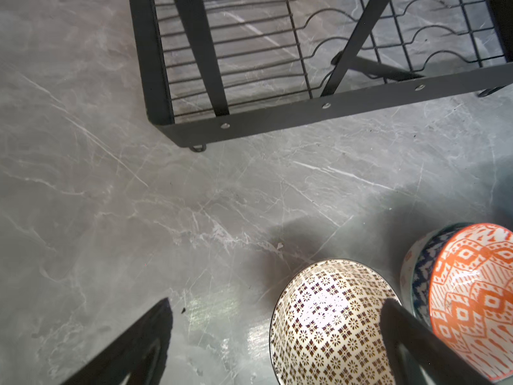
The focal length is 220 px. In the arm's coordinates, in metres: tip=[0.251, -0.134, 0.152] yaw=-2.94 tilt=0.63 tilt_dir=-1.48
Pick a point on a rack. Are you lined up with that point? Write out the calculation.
Rack: at (248, 67)
Going straight down, the gripper lands at: (265, 260)
Error right in the picture ≈ -0.021 m
Error up in the picture ≈ 0.211 m
Picture right, in the arm's axes = (cos(yaw), sin(yaw)) = (cos(-2.94), sin(-2.94)) = (-0.980, -0.200)
Picture up, in the arm's axes = (-sin(yaw), cos(yaw)) = (0.200, -0.980)
Move = error right × picture right + error up × picture up = -0.021 × (-0.980, -0.200) + 0.211 × (0.200, -0.980) = (0.063, -0.203) m
Goal = tip + move = (0.251, -0.134) + (0.063, -0.203) = (0.314, -0.337) m
Distance to move = √(0.063² + (-0.203)²) = 0.213 m
Lined up (within 0.02 m)? 0.213 ≥ 0.02, so no
